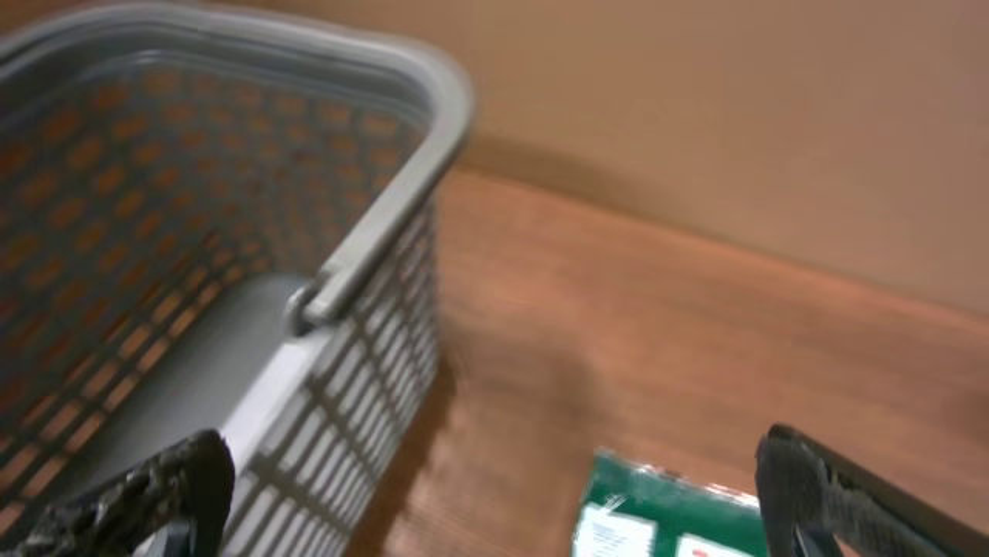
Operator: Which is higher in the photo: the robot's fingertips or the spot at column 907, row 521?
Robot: The robot's fingertips are higher in the photo.
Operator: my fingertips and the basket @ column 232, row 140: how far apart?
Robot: I'd put it at 36.2cm.
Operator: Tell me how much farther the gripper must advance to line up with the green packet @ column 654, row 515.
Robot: 19.1cm.
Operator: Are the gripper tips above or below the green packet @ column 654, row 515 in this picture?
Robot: In the picture, the gripper tips are above the green packet @ column 654, row 515.
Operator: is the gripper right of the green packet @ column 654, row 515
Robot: No.
